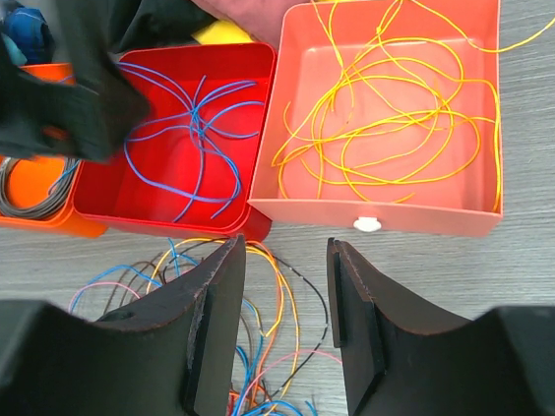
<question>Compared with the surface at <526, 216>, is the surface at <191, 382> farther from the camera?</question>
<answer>No.</answer>
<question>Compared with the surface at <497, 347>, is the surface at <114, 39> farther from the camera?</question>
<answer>Yes.</answer>
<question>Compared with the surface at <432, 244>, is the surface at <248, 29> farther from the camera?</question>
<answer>Yes.</answer>
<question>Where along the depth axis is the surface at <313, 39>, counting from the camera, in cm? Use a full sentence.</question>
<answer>The surface at <313, 39> is at a depth of 39.4 centimeters.</answer>
